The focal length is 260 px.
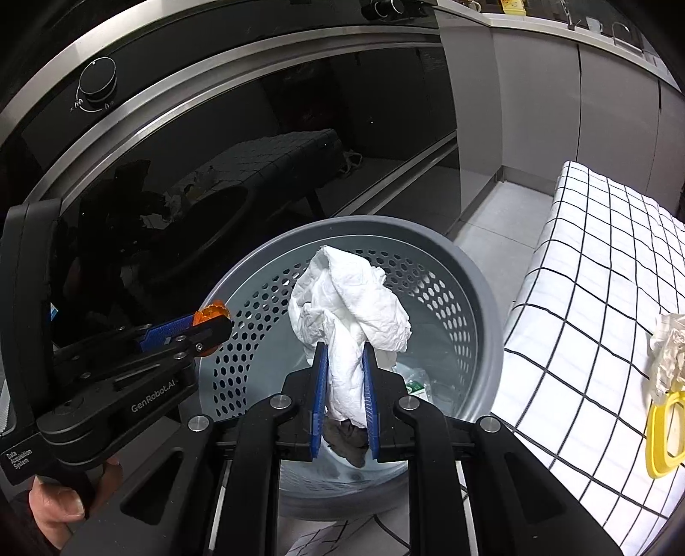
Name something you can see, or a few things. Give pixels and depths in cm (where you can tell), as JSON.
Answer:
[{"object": "crumpled white tissue", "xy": [349, 308], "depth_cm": 12.7}, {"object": "crumpled wrapper", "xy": [668, 351]}, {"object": "black-checked white cloth", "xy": [600, 274]}, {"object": "basket", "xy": [467, 274], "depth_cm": 17.6}, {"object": "yellow ring", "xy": [664, 432]}]

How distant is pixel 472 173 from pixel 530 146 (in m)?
0.417

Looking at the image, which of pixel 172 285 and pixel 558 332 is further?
pixel 172 285

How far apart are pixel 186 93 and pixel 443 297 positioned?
1.119 ft

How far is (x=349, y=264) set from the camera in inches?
5.12

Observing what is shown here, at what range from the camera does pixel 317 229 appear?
0.272 metres

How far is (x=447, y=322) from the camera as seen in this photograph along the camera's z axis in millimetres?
239

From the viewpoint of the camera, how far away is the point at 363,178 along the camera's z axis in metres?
0.418

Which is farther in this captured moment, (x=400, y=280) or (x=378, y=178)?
(x=378, y=178)

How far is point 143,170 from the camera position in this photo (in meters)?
0.193

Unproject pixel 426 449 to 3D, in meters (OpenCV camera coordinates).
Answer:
(0.021, 0.040, 0.057)

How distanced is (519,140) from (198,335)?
4.060 feet

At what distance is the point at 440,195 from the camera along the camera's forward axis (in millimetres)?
629

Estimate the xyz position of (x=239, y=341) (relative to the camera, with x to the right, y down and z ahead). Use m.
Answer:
(-0.117, 0.055, 0.273)

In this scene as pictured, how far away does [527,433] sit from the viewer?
0.115 m

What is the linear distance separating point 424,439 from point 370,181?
0.440 metres

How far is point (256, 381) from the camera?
0.283 metres
